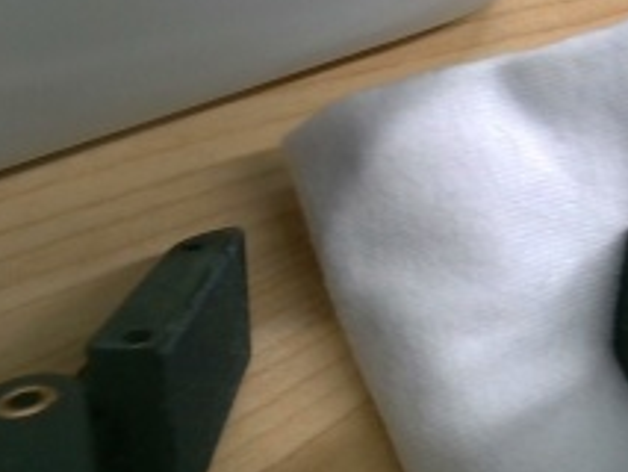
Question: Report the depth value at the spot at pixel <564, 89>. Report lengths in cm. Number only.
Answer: 12.2

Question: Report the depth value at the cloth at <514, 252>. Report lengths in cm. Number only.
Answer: 10.3

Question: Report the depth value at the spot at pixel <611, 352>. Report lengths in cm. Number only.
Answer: 11.3

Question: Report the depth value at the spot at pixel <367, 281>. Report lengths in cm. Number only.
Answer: 12.2

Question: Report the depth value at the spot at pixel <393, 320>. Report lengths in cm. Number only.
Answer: 11.4

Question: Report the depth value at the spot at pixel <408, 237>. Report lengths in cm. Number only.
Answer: 12.5

